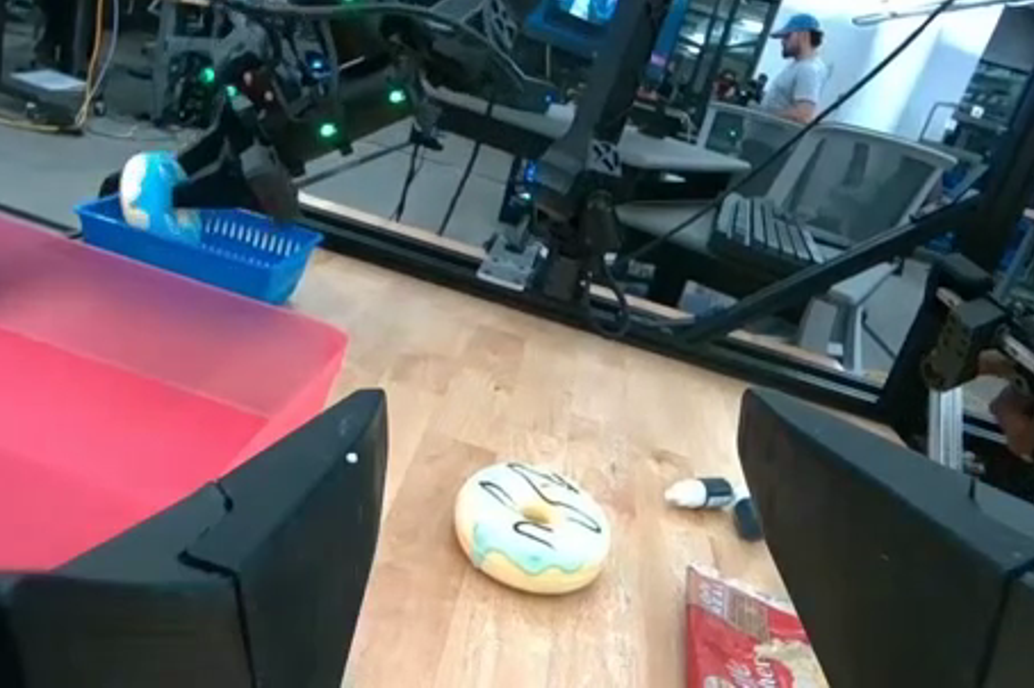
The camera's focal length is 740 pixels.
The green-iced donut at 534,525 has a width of 3 inches.
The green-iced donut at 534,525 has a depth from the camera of 15 inches.
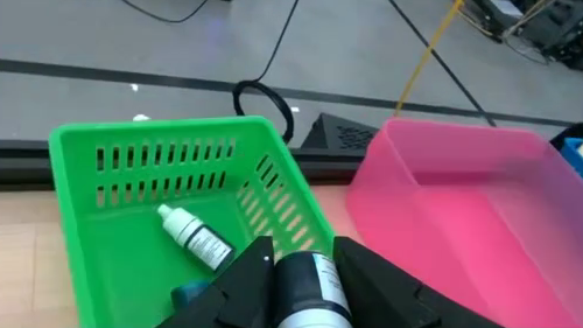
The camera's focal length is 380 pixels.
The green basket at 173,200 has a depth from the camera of 9 inches.
